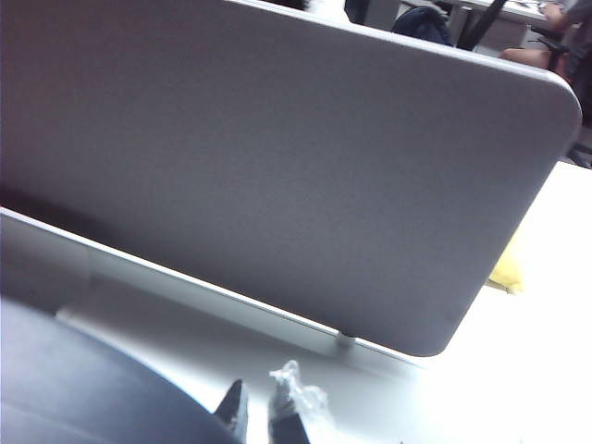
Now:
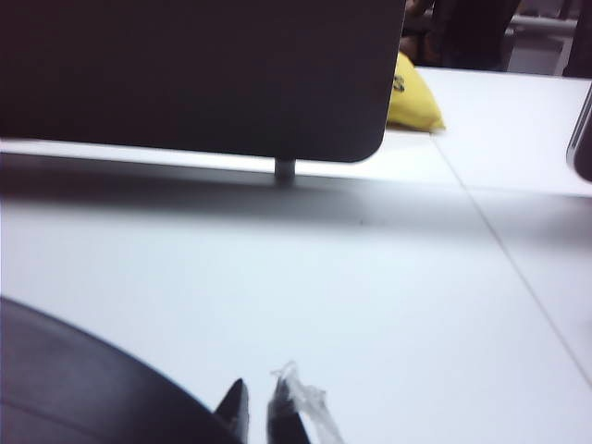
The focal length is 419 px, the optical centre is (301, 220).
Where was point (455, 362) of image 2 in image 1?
out of view
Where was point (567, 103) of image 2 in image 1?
out of view
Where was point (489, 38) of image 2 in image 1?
out of view
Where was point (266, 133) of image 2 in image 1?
[336, 317]
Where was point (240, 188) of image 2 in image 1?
[303, 352]
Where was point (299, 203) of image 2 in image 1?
[351, 393]
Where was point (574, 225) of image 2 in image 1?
out of view
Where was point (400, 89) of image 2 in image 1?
hidden
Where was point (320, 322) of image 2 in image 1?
out of view
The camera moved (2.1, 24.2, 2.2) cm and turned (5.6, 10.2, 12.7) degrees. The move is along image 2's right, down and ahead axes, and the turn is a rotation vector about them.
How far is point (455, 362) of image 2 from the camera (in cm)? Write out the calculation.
Match in image 1: out of view, so can't triangulate
Estimated depth ≈ 25.4 cm
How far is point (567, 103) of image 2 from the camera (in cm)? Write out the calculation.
Match in image 1: out of view, so can't triangulate
Estimated depth ≈ 85.6 cm
